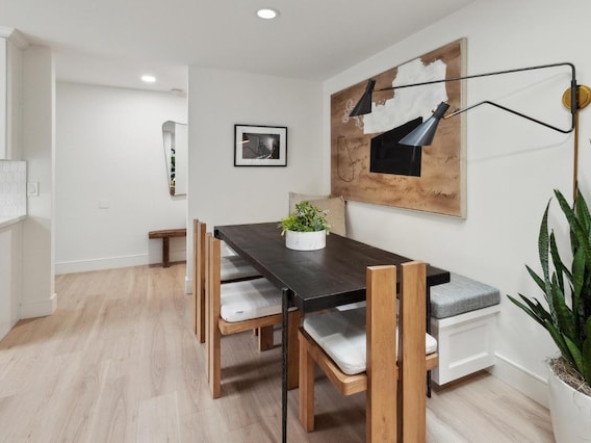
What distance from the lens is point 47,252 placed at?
3.18 m

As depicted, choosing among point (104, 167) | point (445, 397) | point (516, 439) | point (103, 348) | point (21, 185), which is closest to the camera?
point (516, 439)

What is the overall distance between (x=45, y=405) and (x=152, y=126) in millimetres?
3688

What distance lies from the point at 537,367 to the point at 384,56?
8.38 ft

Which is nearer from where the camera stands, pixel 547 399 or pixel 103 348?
pixel 547 399

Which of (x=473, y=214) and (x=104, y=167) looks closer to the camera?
(x=473, y=214)

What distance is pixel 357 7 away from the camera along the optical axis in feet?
7.63

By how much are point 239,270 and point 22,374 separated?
4.74 feet

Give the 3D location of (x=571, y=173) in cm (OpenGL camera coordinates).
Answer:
(136, 24, -171)

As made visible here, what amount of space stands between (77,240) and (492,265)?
4645mm

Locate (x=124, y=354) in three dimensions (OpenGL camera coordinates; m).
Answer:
(-1.17, -0.91, -2.51)

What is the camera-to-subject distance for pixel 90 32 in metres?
2.80

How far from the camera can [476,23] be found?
218cm

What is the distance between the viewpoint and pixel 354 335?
1540 mm

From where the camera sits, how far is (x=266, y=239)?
7.89 feet

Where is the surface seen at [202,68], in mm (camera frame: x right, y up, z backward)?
(-922, 1527, -3595)

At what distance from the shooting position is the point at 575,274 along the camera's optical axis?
145 centimetres

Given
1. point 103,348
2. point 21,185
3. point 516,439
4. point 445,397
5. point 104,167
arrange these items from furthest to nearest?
point 104,167
point 21,185
point 103,348
point 445,397
point 516,439

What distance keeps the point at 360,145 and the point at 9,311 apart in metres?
3.24

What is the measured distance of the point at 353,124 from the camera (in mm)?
3498

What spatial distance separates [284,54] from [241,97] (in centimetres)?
75

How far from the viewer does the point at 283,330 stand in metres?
1.52

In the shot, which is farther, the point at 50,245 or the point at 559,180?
the point at 50,245
